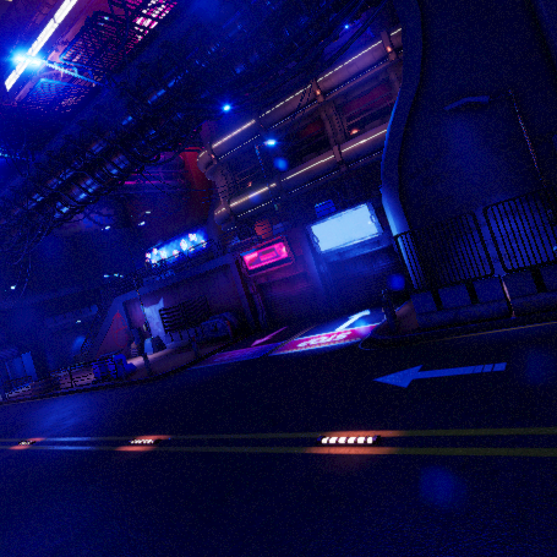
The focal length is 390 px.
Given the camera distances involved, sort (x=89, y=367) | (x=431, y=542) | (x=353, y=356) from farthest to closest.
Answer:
(x=89, y=367)
(x=353, y=356)
(x=431, y=542)

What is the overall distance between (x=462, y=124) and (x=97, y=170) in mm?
18466

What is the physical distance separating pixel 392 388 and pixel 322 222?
11.5 m

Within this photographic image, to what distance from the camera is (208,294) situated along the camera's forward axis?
25.7 metres

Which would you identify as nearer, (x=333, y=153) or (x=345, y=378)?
(x=345, y=378)

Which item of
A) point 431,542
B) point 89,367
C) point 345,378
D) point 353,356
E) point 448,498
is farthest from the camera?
point 89,367

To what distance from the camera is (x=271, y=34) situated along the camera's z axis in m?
13.1

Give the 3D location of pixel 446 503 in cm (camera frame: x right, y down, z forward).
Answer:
(196, 257, 468)

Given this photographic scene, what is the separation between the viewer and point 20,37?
2197 inches

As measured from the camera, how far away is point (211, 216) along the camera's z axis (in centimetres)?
4198

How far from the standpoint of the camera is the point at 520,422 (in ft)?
18.3

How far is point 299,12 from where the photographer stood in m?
12.5

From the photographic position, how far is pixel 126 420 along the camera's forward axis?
13.9 metres

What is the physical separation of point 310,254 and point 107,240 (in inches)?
1386

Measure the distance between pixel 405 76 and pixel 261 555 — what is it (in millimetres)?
14333

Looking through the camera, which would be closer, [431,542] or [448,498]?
[431,542]

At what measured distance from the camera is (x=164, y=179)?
42.6m

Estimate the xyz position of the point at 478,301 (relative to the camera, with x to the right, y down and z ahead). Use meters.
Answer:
(5.39, 0.60, 10.19)

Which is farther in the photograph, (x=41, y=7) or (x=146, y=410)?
(x=41, y=7)

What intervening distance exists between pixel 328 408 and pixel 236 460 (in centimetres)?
210

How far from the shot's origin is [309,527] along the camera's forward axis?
526 cm

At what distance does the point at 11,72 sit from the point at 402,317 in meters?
71.0

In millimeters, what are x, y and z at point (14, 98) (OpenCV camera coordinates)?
(-39619, -27495, 60561)
